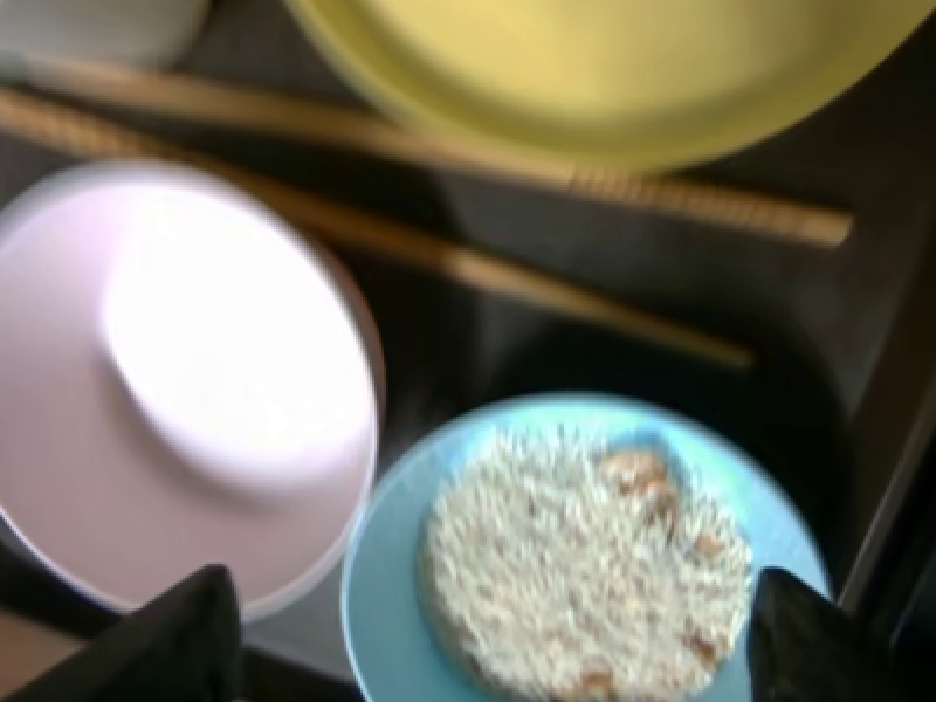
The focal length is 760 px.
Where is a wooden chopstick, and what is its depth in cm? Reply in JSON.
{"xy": [176, 97], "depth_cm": 22.3}
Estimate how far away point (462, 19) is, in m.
0.20
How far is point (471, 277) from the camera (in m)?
0.22
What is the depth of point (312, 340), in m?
0.23
